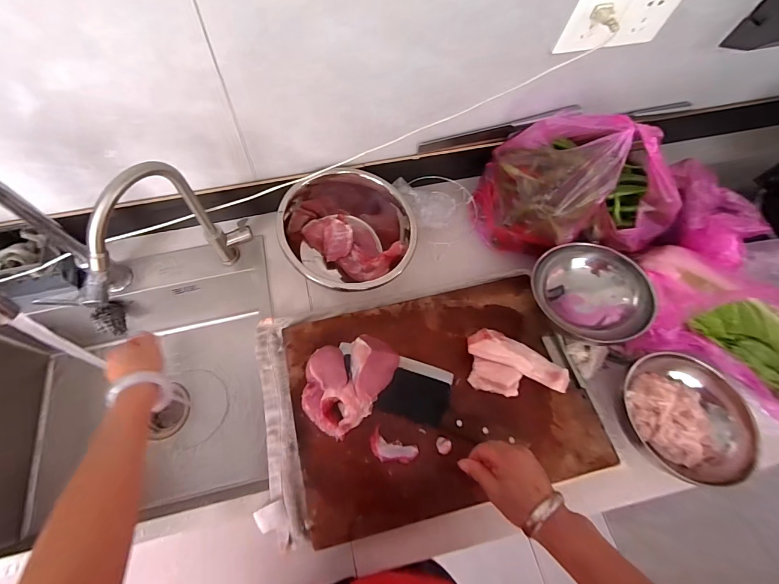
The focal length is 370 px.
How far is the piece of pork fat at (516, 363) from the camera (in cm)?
56.8
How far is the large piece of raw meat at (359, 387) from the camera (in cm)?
56.8
